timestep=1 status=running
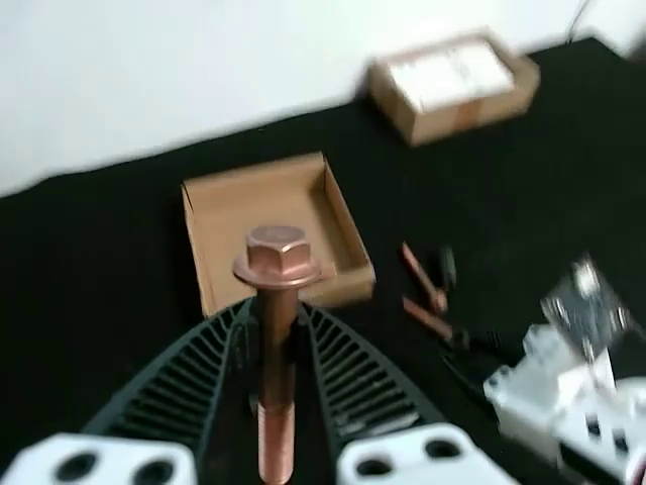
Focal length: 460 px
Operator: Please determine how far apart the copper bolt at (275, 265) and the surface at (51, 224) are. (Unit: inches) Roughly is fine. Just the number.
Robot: 20
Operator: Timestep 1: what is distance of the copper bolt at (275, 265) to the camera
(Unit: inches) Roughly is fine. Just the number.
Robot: 4
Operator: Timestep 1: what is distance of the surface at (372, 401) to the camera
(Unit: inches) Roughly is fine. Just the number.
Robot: 3
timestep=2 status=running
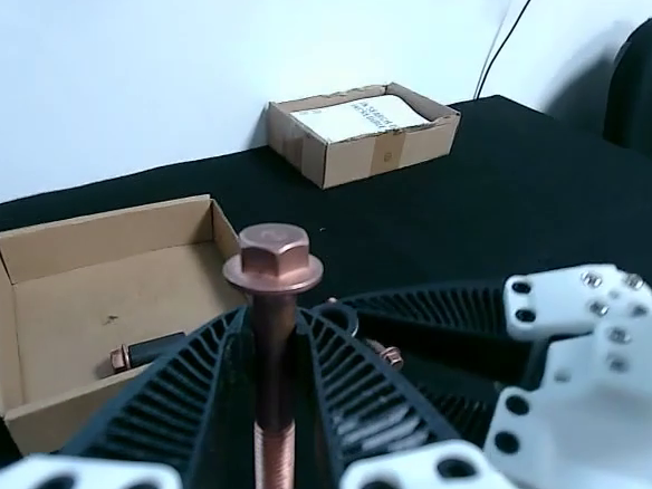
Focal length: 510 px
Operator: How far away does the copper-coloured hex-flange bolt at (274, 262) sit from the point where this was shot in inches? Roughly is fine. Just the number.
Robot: 4
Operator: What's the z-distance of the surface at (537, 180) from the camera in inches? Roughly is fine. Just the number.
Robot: 25
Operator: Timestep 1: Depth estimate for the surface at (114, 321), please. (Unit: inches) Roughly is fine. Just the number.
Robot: 18
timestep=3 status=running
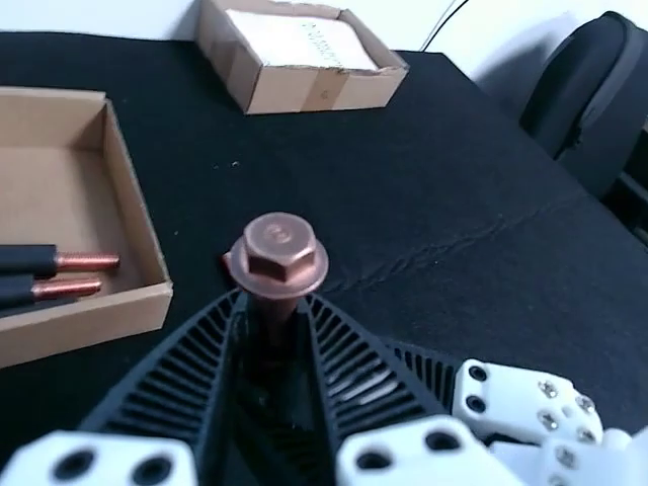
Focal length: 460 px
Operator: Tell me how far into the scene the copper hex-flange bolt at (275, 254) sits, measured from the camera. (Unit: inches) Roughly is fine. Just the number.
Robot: 4
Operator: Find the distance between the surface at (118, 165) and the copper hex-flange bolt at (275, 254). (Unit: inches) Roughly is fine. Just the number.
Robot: 11
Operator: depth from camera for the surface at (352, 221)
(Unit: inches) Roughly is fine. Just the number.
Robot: 17
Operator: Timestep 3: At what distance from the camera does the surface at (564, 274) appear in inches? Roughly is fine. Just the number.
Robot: 19
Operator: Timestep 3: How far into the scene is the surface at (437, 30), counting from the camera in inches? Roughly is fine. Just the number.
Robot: 28
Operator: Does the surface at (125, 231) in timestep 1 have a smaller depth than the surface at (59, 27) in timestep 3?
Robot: no
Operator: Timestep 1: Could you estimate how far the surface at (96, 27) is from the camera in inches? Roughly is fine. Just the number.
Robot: 19
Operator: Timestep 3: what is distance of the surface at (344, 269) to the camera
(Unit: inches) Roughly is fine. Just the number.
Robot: 15
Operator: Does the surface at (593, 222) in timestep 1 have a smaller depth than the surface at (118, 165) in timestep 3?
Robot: no
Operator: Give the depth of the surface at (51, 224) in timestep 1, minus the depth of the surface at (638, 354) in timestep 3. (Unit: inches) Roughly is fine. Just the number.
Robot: 3
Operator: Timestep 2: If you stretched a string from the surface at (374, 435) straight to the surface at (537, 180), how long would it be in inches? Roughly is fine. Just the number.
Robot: 24
